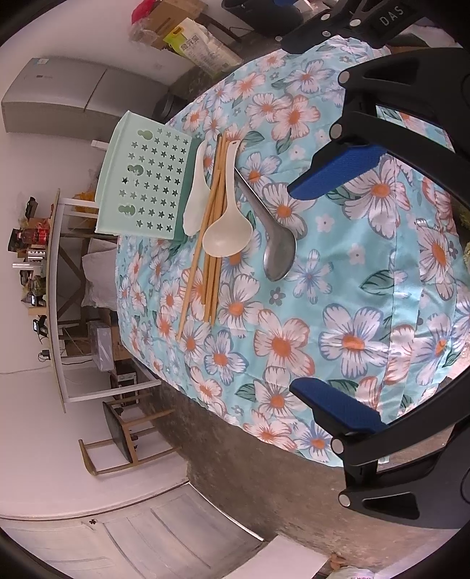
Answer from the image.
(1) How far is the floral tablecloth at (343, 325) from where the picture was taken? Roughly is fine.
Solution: 7 inches
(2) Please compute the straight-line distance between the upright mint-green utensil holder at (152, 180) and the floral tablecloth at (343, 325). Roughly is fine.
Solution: 12 inches
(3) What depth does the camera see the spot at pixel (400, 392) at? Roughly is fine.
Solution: 5 inches
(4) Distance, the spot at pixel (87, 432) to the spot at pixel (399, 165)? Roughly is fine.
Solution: 82 inches
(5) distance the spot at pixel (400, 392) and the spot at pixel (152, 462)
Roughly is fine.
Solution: 65 inches
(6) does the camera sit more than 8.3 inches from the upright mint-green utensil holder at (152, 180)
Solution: yes
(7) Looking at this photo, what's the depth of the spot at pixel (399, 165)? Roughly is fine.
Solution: 5 inches
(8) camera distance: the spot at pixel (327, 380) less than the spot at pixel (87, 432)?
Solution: yes
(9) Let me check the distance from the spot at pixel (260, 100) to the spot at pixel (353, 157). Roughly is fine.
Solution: 10 inches
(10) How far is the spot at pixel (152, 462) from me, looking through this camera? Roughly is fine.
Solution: 44 inches
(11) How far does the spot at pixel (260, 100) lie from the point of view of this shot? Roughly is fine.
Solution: 9 inches
